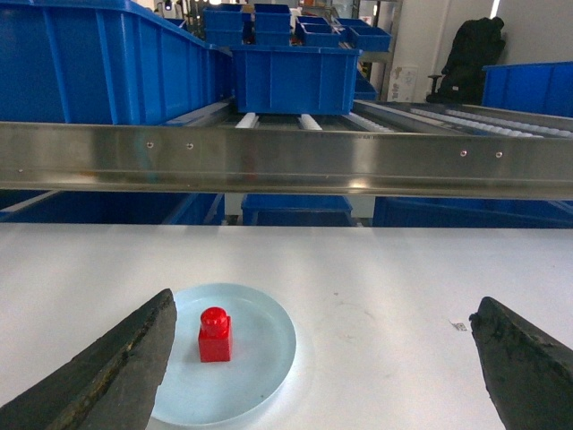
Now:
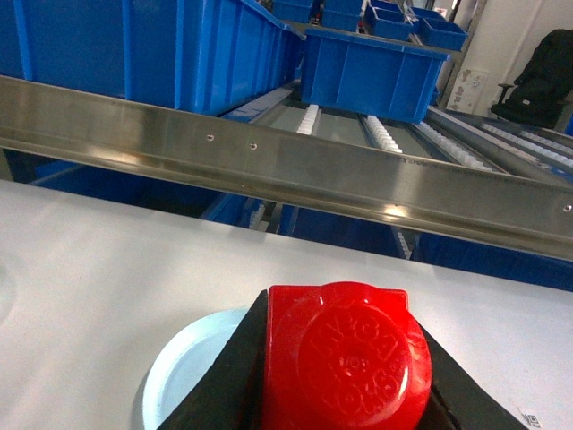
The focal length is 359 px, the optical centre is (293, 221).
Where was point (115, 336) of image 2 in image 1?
[88, 327]
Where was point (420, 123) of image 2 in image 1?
[349, 113]
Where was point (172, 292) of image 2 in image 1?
[137, 285]
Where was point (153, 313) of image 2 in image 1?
[121, 304]
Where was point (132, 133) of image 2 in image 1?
[77, 153]
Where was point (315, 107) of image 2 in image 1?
[252, 114]
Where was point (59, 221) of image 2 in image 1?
[21, 247]
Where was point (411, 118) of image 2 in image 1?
[340, 111]
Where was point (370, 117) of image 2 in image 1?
[303, 116]
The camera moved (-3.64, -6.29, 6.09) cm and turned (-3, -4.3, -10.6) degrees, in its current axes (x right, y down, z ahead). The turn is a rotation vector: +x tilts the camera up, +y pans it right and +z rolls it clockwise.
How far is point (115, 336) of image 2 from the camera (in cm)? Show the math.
Match in image 1: (88, 327)
Lens distortion: small
Corrected for the turn = (88, 327) rotated by (3, 4.3, 10.6) degrees = (111, 268)
Parallax in y = 268 - 336 = -68 px
Pixels from centre = 268 - 221 = 47 px
Depth = (focal length × move down - pixels from centre × move ahead) / parallax = (359 × (-6.29) - 47 × 6.09) / (-68) = (-2258.11 - 286.23) / (-68) = -2544.34 / (-68) = 37.4 cm
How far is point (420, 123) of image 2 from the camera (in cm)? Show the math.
Match in image 1: (349, 113)
Lens distortion: small
Corrected for the turn = (349, 113) rotated by (3, 4.3, 10.6) degrees = (399, 105)
Parallax in x = 399 - 420 = -21 px
Pixels from centre = 399 - 293 = 106 px
Depth = (focal length × move right - pixels from centre × move ahead) / parallax = (359 × (-3.64) - 106 × 6.09) / (-21) = (-1306.76 - 645.54) / (-21) = -1952.3 / (-21) = 93.0 cm
